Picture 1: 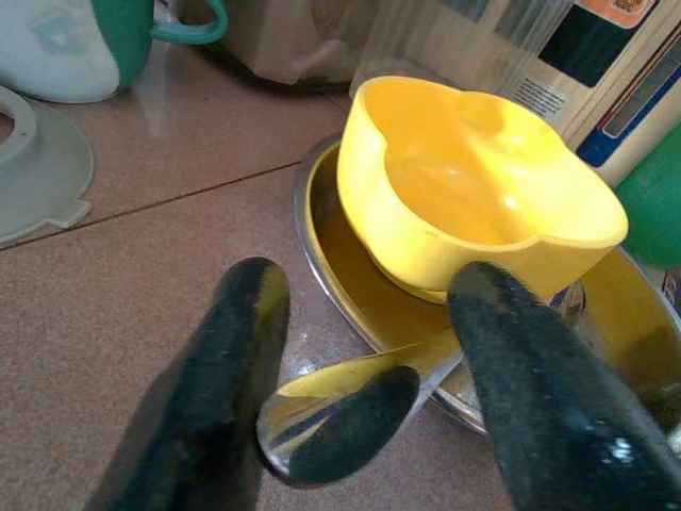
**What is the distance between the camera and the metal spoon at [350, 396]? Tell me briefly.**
Roughly 7.3 centimeters from the viewpoint.

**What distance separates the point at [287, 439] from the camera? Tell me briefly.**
6.3 centimeters.

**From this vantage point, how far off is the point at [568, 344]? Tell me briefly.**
Roughly 6.5 centimeters.

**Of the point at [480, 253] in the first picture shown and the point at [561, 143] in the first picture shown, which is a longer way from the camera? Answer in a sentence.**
It's the point at [561, 143] in the first picture shown.

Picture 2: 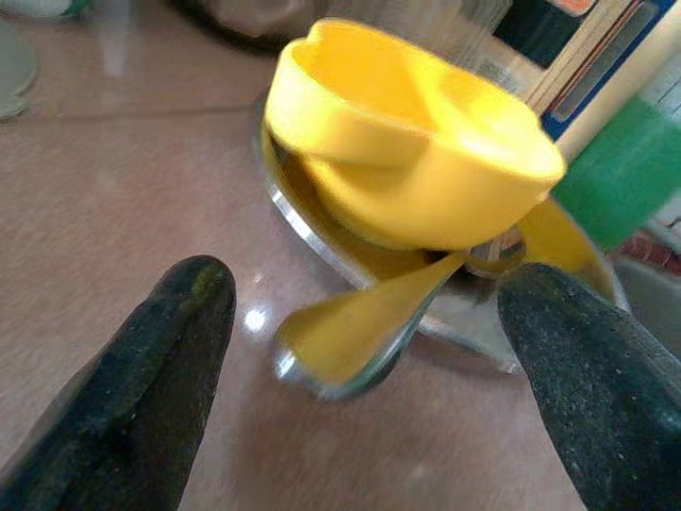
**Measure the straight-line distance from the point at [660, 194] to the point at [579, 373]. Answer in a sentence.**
The distance is about 24.8 centimeters.

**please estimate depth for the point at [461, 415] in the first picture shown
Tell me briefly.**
Somewhere near 13.0 centimeters.

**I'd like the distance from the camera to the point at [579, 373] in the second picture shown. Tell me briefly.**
7.0 centimeters from the camera.

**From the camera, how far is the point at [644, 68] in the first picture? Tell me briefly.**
Depth: 23.7 centimeters.

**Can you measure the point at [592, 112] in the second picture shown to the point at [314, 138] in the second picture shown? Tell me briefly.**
Looks like 22.9 centimeters.

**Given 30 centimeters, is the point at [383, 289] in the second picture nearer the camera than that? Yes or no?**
yes

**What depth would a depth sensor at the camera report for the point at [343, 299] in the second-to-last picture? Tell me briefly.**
Looks like 11.6 centimeters.

